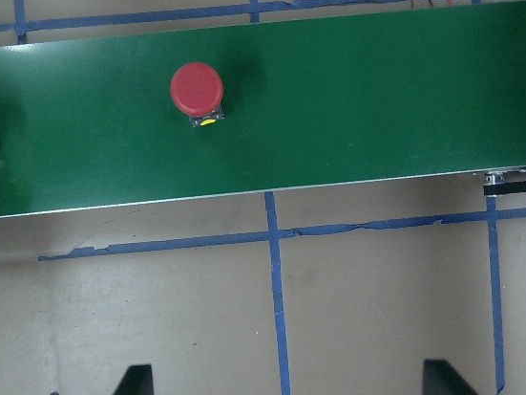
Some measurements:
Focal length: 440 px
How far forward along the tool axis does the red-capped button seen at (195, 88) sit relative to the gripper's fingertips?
19.5 centimeters
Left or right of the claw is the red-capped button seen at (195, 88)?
left
